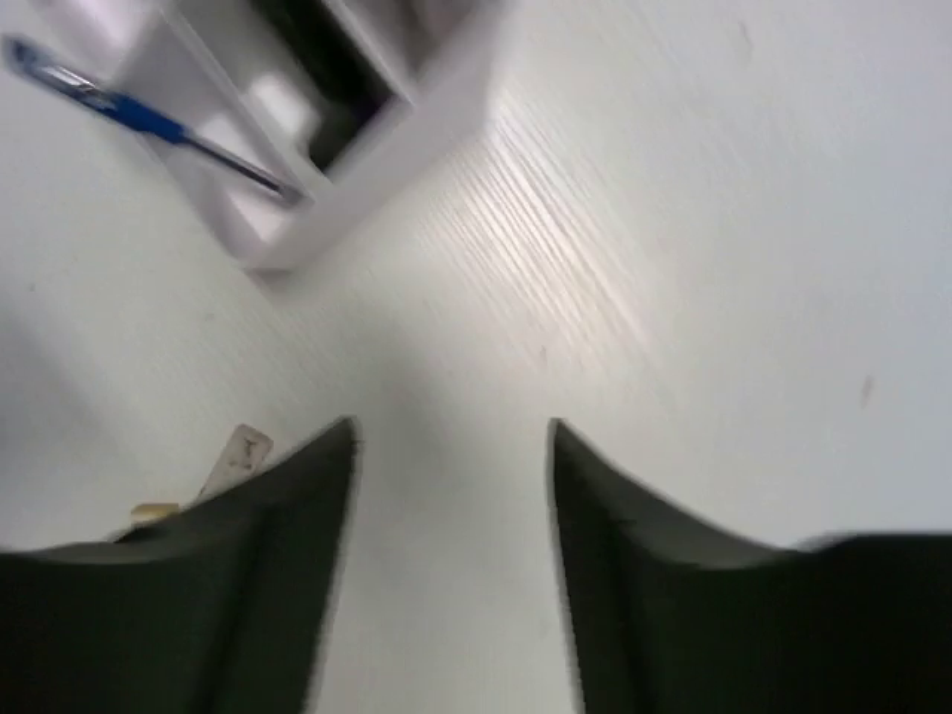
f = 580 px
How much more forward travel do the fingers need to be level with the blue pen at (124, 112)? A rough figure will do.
15 cm
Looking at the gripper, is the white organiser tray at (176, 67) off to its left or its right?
Left
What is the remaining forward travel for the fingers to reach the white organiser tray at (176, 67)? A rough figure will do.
19 cm
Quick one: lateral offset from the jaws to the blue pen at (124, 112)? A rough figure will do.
Left: 14 cm
